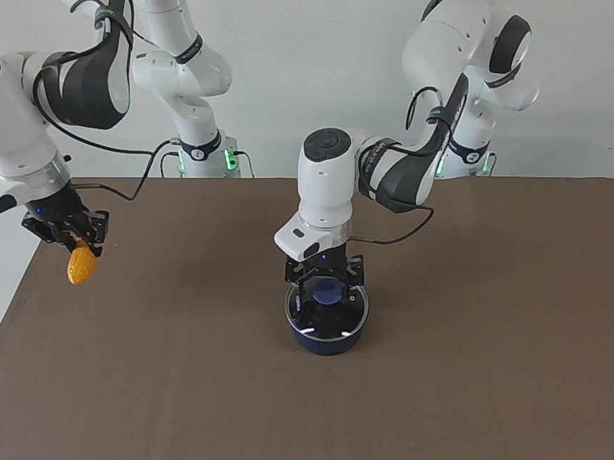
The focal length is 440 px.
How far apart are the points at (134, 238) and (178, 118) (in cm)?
36.3
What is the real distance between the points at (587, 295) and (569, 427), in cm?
32.6
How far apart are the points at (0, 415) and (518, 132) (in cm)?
200.2
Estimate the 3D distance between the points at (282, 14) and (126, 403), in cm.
130.6
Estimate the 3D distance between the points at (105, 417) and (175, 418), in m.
0.14
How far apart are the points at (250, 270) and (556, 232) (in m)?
0.79
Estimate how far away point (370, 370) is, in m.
0.91
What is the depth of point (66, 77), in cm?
57.6
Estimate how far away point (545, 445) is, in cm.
82.6
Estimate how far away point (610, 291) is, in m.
1.03
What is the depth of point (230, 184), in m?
1.22
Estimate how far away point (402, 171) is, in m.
0.65
